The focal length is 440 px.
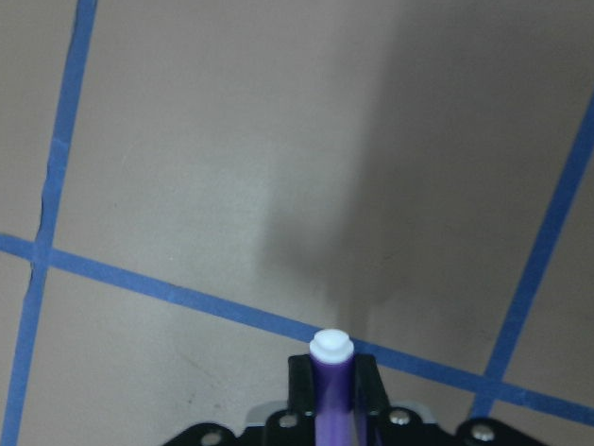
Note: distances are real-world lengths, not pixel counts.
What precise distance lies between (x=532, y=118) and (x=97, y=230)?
8.59 inches

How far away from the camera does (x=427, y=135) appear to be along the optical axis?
0.677 feet

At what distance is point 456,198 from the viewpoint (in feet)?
0.690

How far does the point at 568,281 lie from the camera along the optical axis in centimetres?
21.3

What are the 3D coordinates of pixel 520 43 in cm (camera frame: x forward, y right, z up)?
(19.7, 10.1, 8.1)

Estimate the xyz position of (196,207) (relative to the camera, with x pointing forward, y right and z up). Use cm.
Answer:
(21.9, -5.0, 0.8)

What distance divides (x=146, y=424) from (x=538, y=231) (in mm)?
229

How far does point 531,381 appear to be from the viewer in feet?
0.732

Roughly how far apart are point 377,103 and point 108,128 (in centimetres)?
13.1

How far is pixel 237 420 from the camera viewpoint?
0.238 meters

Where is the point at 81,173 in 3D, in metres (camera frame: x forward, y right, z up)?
(0.220, -0.108, 0.025)

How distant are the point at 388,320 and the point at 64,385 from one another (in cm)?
18.0

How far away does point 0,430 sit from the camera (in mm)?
248

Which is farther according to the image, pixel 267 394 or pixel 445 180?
pixel 267 394

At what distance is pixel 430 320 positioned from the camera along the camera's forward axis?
0.221 meters

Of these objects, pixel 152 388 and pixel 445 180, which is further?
pixel 152 388

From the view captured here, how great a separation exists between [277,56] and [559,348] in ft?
0.656

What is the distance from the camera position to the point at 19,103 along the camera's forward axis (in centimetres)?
21.6

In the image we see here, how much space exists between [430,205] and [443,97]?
0.050 metres

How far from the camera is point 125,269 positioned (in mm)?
227
